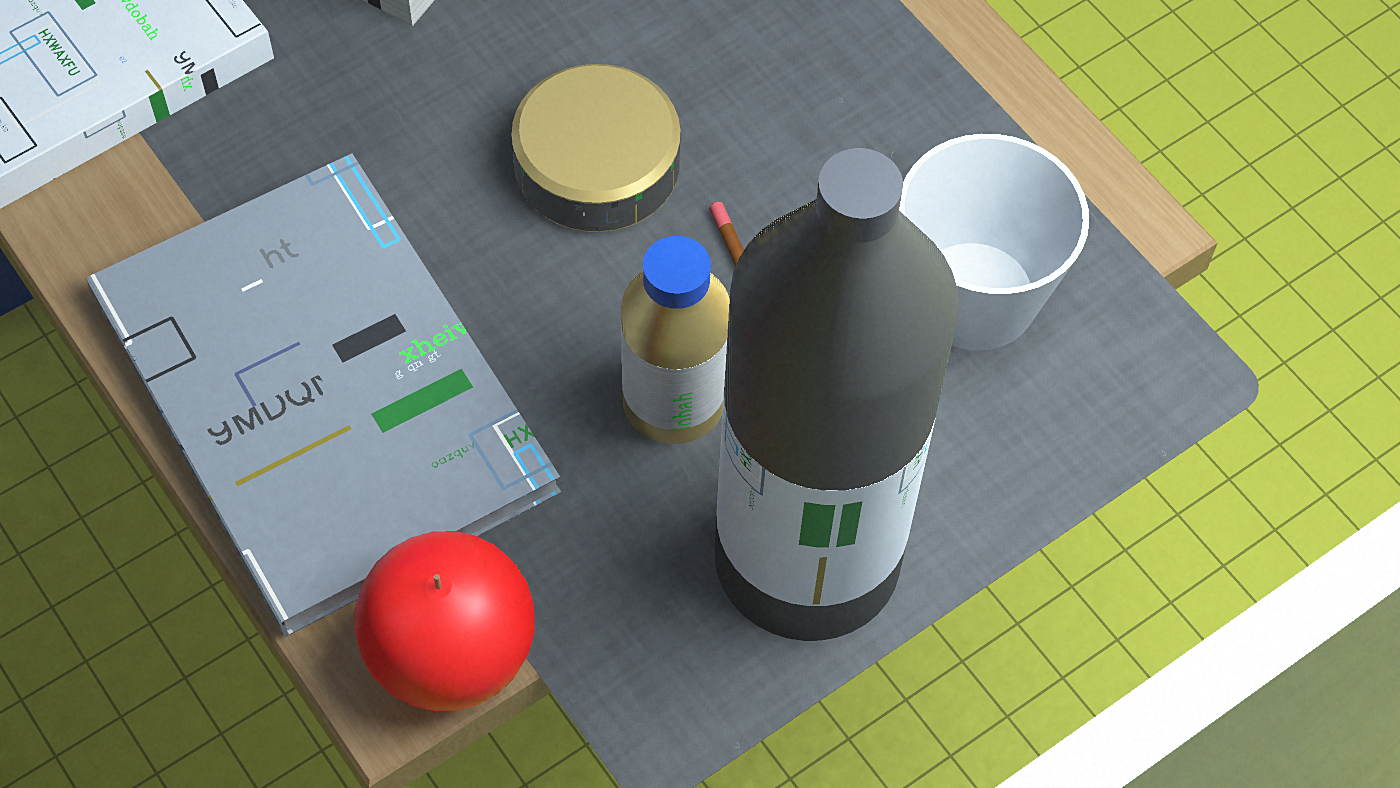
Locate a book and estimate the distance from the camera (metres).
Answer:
(320, 388), 1.121 metres

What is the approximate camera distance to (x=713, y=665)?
42.30 inches

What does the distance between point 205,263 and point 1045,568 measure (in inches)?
36.13

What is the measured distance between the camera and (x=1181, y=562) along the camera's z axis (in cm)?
188.6

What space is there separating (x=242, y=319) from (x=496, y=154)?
0.162 m

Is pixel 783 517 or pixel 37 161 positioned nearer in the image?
pixel 783 517

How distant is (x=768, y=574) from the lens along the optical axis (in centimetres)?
103.1

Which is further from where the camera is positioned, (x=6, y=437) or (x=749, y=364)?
(x=6, y=437)

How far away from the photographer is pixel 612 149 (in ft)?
3.837

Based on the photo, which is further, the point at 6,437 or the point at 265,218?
the point at 6,437

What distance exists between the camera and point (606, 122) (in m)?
1.177

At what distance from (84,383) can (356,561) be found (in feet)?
3.086

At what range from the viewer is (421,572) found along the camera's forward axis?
1015mm

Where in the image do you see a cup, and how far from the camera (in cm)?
(998, 229), 117.3 cm

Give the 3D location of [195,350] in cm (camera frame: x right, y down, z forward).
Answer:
(-24.3, -2.1, 113.0)

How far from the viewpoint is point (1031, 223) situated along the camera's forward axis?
1.156 meters

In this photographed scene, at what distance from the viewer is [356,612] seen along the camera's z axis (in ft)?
3.385

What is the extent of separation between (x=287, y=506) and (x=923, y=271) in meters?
0.366

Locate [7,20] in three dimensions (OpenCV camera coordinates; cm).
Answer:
(-35.9, -19.4, 121.4)
